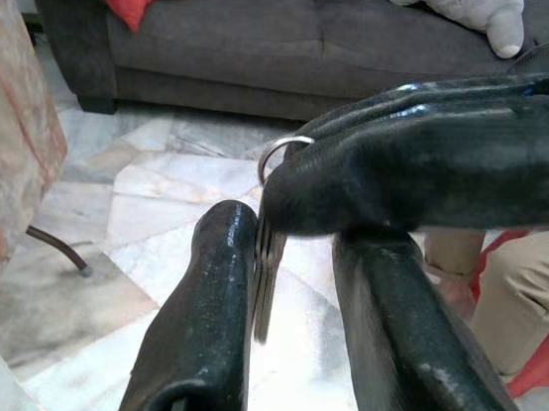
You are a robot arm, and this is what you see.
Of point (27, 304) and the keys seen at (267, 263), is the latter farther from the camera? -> No.
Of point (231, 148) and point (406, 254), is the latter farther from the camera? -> No.
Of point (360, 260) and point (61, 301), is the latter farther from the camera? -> Yes.
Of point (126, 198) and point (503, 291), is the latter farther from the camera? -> No.
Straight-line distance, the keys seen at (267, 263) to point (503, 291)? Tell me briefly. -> Looks like 65.8 cm.
